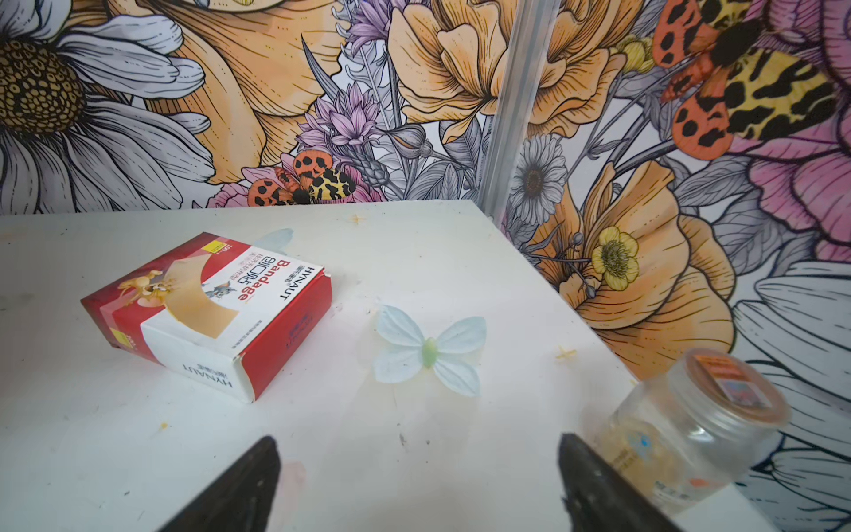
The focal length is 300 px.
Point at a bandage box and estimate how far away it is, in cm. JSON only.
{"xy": [216, 311], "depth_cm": 21.0}
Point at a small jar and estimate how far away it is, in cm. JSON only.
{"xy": [684, 433], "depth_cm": 14.0}
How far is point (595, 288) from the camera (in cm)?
35.6
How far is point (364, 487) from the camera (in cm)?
17.6
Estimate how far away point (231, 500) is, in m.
0.068
